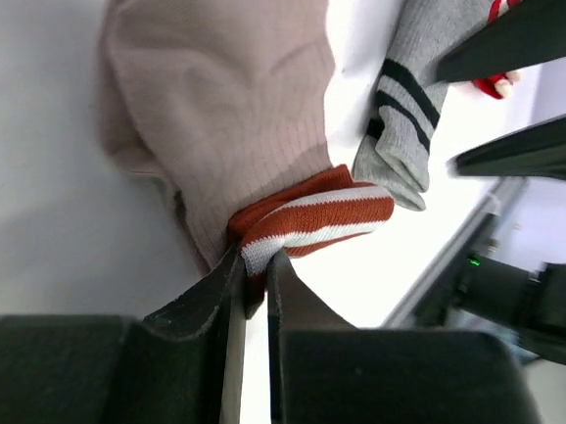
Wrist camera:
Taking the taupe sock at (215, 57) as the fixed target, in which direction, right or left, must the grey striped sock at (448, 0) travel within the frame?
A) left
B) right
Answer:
A) left
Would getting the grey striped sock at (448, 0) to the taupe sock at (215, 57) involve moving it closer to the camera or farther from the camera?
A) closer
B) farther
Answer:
A) closer
